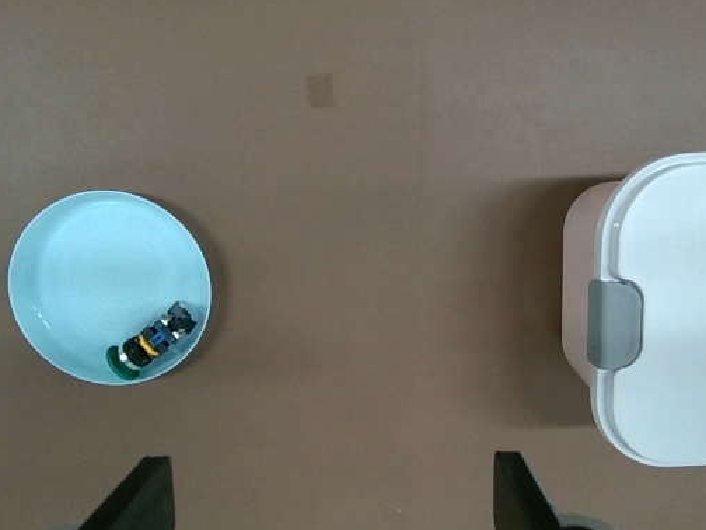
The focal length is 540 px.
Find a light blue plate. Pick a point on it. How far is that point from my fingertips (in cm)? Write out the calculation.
Where the fingertips would meet: at (337, 463), depth ≈ 16.4 cm
Light blue plate: at (104, 260), depth ≈ 51.5 cm
Forward = object depth − fingertip depth = 51.5 − 16.4 = 35.1 cm
Right of the fingertips ≈ -24.4 cm
Down from the fingertips ≈ -6.1 cm
Straight-line distance = √(forward² + right² + down²) = √(35.1² + (-24.4)² + (-6.1)²) = 43.2 cm
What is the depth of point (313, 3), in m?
0.488
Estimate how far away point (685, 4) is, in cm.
50.2
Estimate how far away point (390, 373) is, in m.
0.545
